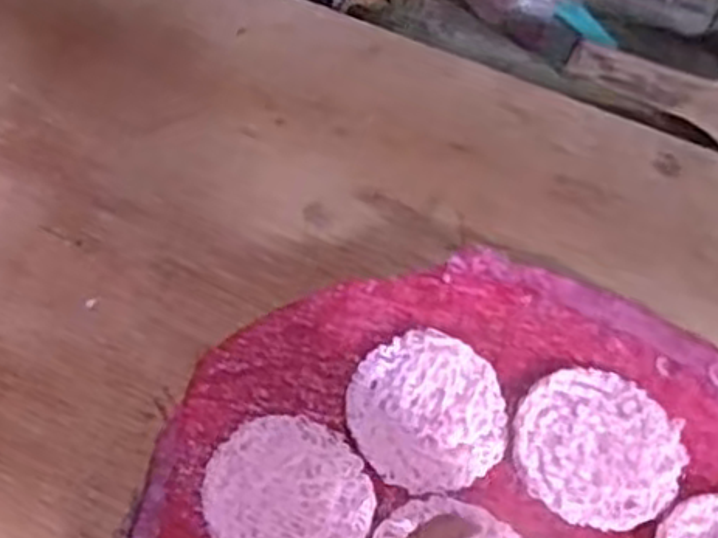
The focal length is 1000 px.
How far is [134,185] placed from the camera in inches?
22.57

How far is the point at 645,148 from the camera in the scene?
65.4 centimetres

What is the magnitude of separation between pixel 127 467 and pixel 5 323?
10.6cm

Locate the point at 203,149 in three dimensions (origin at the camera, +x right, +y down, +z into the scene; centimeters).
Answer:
(-9.5, -7.2, 59.8)

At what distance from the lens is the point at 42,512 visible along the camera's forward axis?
1.531 feet

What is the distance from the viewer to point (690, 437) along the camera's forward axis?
535 mm

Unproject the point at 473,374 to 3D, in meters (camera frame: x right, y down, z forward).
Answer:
(0.055, 0.054, 0.524)

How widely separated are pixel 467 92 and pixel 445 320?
0.179 m

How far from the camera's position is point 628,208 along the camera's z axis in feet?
2.058

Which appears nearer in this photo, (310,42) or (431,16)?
(310,42)

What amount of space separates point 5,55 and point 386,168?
248 millimetres

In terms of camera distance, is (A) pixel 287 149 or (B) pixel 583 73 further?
(B) pixel 583 73

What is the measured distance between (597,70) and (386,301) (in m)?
0.272

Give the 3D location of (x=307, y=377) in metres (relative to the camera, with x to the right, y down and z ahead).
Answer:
(-0.028, 0.056, 0.513)

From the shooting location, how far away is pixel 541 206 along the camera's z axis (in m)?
0.621

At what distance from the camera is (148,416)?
1.644 ft

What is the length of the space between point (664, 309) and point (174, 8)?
0.349 meters

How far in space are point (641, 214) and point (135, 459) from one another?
328 millimetres

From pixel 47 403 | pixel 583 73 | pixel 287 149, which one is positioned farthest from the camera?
pixel 583 73

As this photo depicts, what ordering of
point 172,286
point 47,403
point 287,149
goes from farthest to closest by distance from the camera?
point 287,149
point 172,286
point 47,403

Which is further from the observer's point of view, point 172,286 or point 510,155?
point 510,155

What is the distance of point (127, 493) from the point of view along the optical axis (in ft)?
1.581

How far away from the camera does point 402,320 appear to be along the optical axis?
53.8 centimetres
